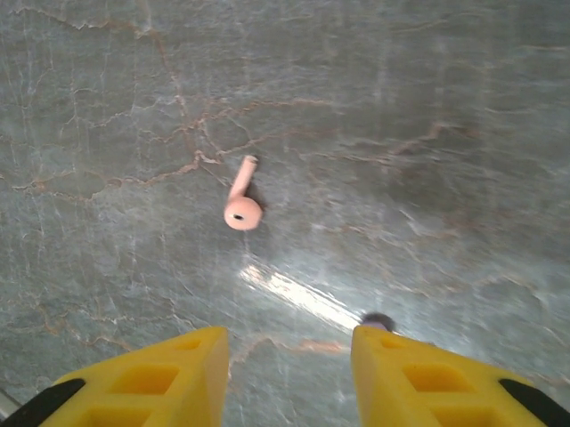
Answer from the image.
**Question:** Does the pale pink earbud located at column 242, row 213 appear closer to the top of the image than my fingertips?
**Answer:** Yes.

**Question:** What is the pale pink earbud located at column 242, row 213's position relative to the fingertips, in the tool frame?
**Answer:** 0.020 m to the left, 0.004 m up and 0.068 m forward.

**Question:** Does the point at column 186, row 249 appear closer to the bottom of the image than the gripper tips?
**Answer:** No.

